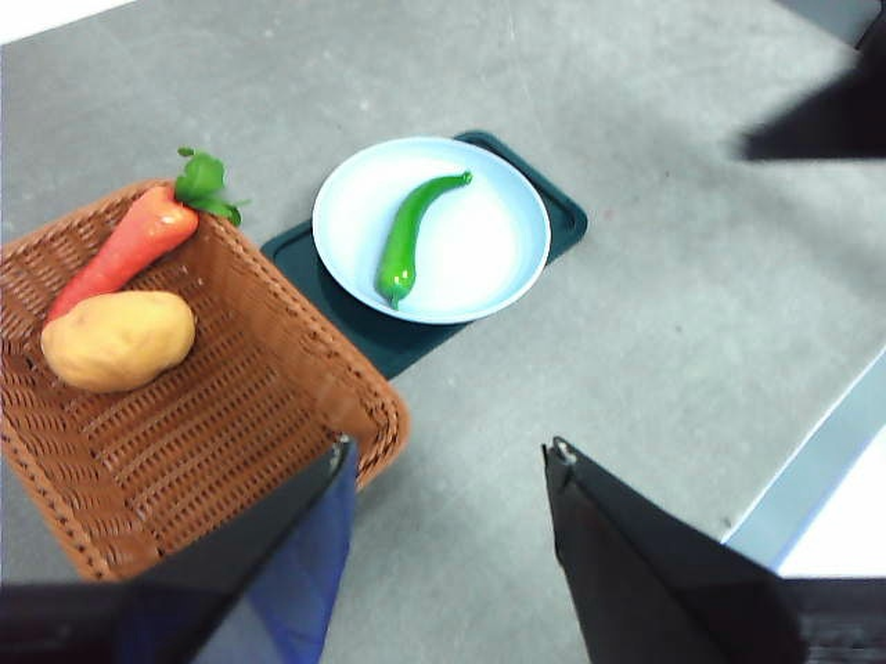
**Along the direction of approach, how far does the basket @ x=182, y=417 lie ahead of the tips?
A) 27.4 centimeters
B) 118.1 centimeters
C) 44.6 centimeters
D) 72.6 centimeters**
A

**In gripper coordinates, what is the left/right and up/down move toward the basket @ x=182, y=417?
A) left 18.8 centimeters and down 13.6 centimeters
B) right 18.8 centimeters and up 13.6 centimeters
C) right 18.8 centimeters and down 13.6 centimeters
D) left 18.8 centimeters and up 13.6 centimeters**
A

